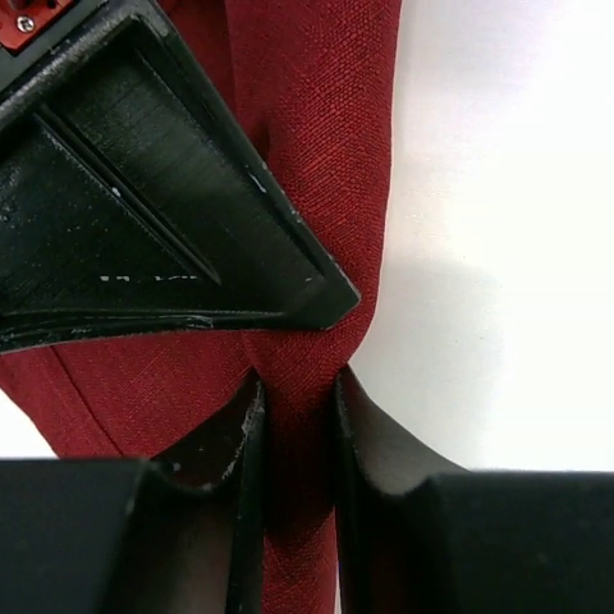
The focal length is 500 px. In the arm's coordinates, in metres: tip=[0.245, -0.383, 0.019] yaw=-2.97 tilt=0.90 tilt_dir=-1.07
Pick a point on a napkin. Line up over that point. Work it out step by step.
Napkin: at (324, 115)
Spot straight below the gripper: (306, 368)
Error right in the picture ~ 0.017 m
Error up in the picture ~ 0.066 m
Picture right, in the arm's axes = (cos(yaw), sin(yaw)) = (cos(-2.97), sin(-2.97)) = (-0.985, -0.171)
Picture up, in the arm's axes = (-sin(yaw), cos(yaw)) = (0.171, -0.985)
Move = error right * picture right + error up * picture up = 0.017 * (-0.985, -0.171) + 0.066 * (0.171, -0.985) = (-0.005, -0.068) m
Target = tip + move = (0.245, -0.383) + (-0.005, -0.068) = (0.240, -0.451) m
Distance to move = sqrt((-0.005)**2 + (-0.068)**2) = 0.068 m
Lined up before moving (within 0.02 m)? 0.068 >= 0.02, so no
